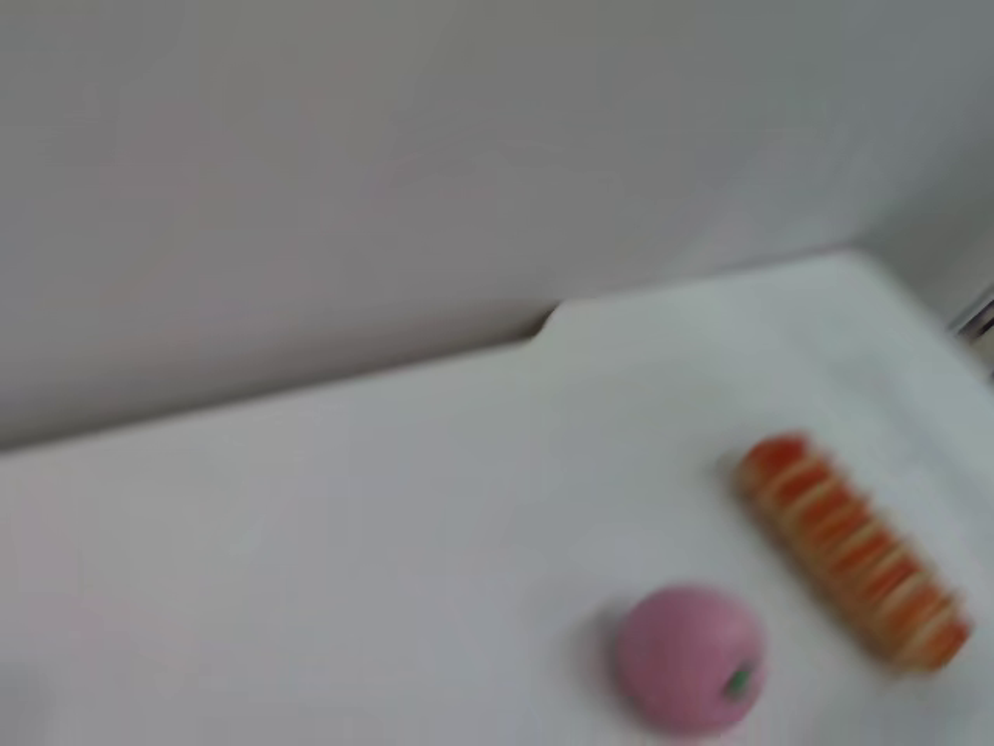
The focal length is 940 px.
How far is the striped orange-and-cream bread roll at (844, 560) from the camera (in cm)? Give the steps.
Real size ~ 6.2 cm
Opposite edges: (818, 584), (886, 522)
Apparent size = sqrt((886 - 818)**2 + (584 - 522)**2) = 92 px
Distance from the camera = focal length * real size / apparent size = 940 * 6.2 / 92 = 63.3 cm
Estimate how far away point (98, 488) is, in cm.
43.5
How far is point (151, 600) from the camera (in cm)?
40.9
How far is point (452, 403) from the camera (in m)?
0.594
